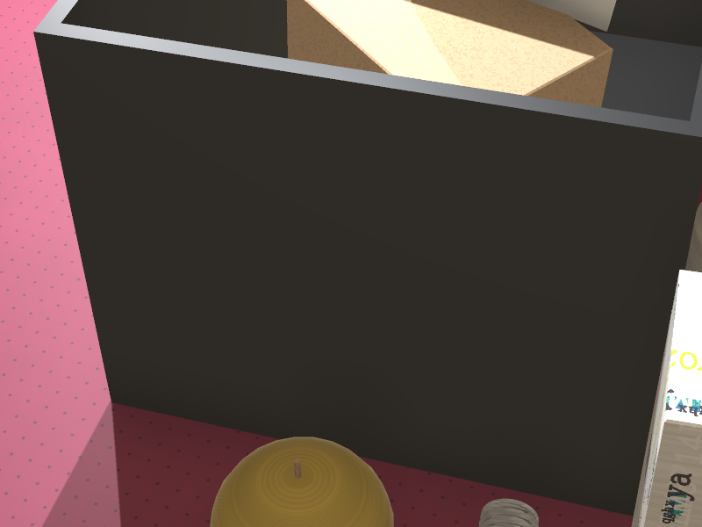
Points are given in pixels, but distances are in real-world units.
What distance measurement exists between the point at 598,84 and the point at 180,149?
204mm

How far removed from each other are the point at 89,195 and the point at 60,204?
0.214 meters

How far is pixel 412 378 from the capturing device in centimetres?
63.3

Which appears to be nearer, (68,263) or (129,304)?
(129,304)

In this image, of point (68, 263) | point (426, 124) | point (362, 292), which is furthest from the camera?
point (68, 263)

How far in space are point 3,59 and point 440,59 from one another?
38.8 cm

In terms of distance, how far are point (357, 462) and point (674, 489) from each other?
16.6cm

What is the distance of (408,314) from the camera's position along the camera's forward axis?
0.606 meters

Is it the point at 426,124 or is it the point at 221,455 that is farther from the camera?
the point at 221,455

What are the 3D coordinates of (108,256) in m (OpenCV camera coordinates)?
(-0.108, -0.003, 0.636)

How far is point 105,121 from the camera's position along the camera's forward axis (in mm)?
580

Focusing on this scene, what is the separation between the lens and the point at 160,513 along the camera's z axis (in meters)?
0.661

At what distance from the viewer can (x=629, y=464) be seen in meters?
0.630

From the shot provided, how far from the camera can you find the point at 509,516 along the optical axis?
0.609 m

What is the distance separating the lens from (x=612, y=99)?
0.873 m

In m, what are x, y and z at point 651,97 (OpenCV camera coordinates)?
(0.183, -0.101, 0.874)

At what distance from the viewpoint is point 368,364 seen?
2.083 feet

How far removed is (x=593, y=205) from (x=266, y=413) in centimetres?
21.5

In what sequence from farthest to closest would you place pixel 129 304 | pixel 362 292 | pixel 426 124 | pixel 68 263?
1. pixel 68 263
2. pixel 129 304
3. pixel 362 292
4. pixel 426 124

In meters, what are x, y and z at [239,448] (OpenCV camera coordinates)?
(-0.054, 0.089, 0.688)

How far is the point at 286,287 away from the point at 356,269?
37 millimetres

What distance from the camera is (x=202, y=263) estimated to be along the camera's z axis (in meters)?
0.621

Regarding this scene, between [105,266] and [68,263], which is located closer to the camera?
[105,266]
